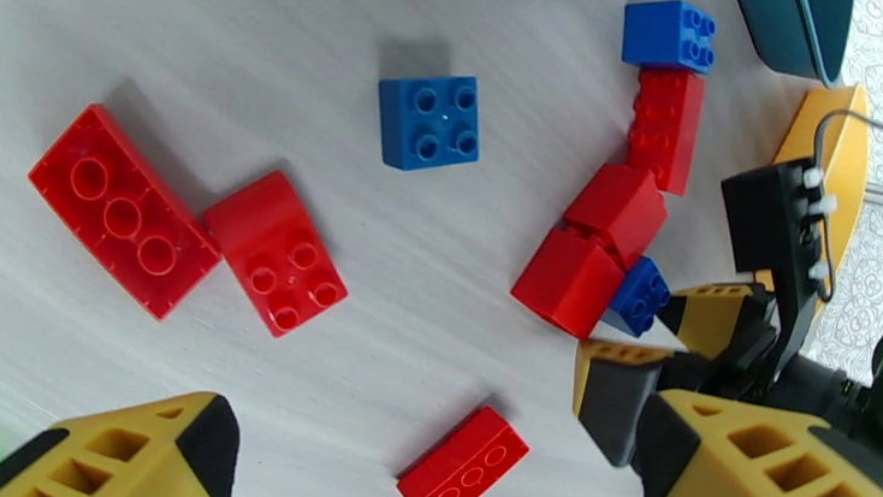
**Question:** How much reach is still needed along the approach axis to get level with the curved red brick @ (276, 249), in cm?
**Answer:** Close to 7.8 cm.

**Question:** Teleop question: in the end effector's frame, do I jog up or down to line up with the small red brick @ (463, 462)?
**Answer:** You'd move down.

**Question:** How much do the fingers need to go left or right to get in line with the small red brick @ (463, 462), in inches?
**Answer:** 0.8 in to the right, more or less.

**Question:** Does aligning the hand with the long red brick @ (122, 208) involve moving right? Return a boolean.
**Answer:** false

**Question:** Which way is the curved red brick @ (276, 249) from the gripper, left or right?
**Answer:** left

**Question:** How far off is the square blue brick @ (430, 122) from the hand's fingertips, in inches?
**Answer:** 4.6 in from the fingertips.

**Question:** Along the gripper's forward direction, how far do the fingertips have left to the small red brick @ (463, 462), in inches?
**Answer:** Approximately 3.0 in.

